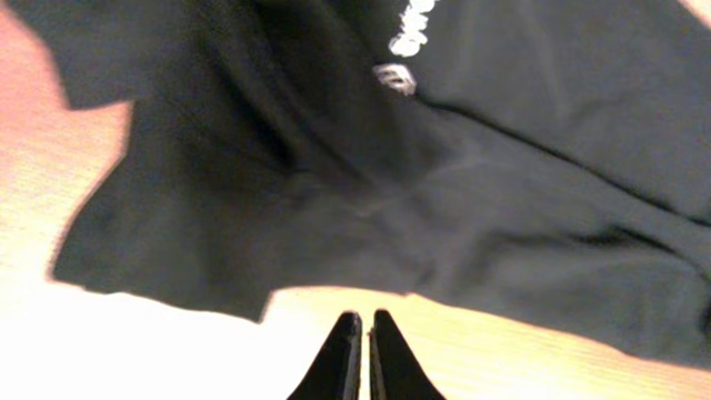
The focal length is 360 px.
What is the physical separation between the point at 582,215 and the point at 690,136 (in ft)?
0.440

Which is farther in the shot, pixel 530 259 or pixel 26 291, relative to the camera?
pixel 530 259

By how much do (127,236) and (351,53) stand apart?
0.146 m

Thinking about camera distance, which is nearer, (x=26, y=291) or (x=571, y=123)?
(x=26, y=291)

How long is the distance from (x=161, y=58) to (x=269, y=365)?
6.49 inches

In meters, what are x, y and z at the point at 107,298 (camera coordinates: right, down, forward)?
(-0.118, 0.046, 0.168)

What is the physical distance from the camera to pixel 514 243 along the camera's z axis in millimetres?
246

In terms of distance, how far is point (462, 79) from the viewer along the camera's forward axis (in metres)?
0.223

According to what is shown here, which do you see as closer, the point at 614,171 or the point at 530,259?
the point at 530,259

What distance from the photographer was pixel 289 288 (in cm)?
19.7

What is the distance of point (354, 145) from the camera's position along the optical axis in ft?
0.665

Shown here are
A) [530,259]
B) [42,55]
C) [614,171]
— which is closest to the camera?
[42,55]

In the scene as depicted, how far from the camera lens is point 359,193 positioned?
20.6cm

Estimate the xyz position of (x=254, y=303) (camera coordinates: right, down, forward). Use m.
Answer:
(-0.055, 0.055, 0.191)

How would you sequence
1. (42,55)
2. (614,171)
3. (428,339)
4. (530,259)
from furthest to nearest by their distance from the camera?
(614,171), (530,259), (428,339), (42,55)

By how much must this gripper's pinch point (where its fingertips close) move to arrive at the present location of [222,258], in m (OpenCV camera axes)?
(-0.068, -0.004, 0.089)

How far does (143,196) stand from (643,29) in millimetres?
359

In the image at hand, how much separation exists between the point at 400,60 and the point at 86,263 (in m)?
0.191

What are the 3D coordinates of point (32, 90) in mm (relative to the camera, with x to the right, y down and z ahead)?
(-140, -47, 153)

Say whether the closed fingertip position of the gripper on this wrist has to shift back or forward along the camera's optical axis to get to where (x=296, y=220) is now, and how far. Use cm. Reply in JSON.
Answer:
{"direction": "forward", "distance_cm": 10.0}

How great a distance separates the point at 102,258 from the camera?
166 millimetres

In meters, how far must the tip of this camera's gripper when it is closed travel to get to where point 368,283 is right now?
0.118

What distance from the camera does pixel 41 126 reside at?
0.509ft

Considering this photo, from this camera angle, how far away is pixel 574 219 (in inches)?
10.37

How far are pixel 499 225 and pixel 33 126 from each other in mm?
254

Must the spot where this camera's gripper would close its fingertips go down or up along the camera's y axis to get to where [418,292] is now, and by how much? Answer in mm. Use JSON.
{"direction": "down", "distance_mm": 23}

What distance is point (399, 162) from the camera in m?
0.213
